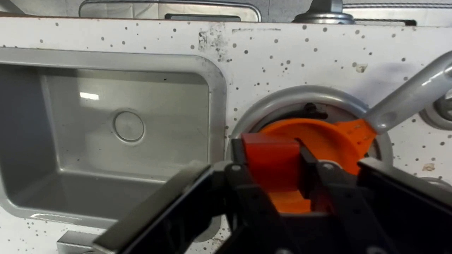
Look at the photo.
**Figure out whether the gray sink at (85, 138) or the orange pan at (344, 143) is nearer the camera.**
the orange pan

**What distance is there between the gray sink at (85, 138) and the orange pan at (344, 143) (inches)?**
12.0 in

